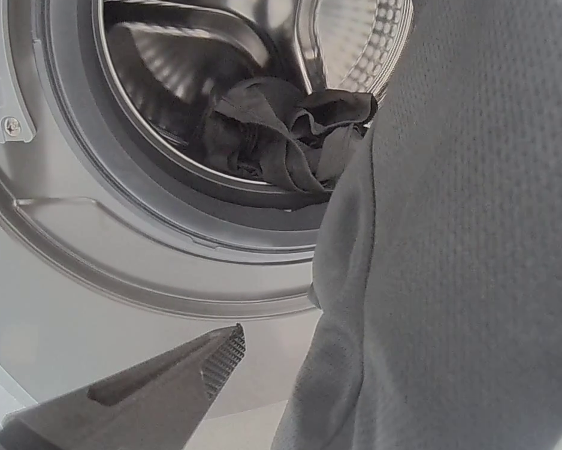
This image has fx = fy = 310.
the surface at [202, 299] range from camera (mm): 257
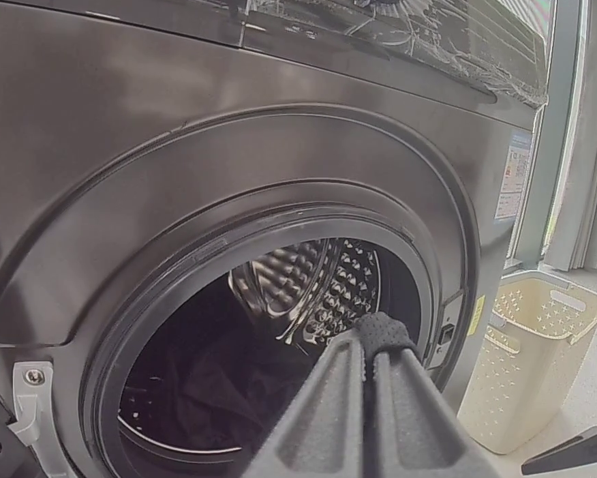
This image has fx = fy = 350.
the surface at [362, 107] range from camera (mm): 215
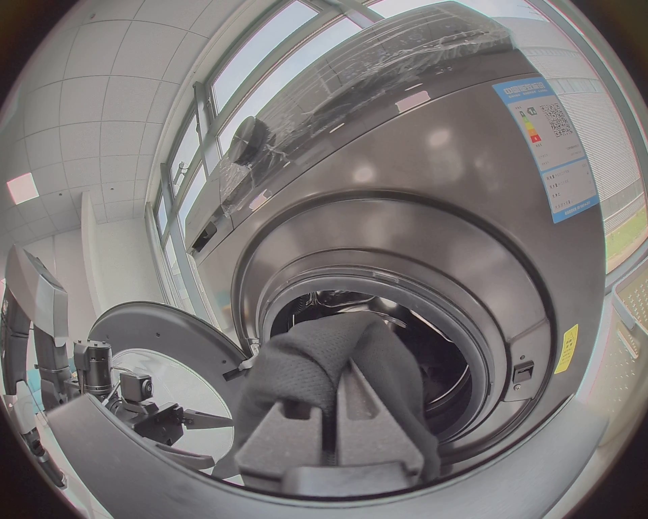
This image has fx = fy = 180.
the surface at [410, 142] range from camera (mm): 104
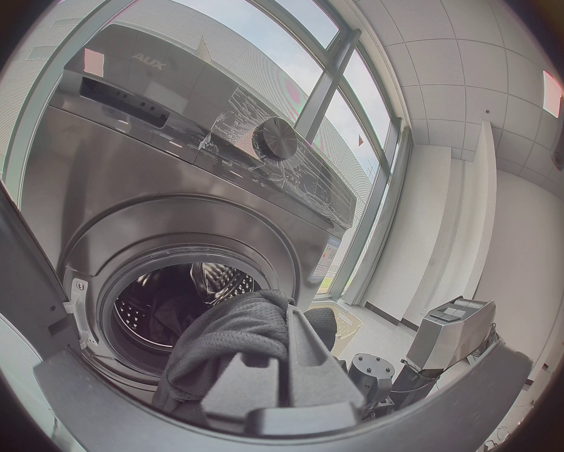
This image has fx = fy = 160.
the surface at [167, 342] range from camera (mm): 263
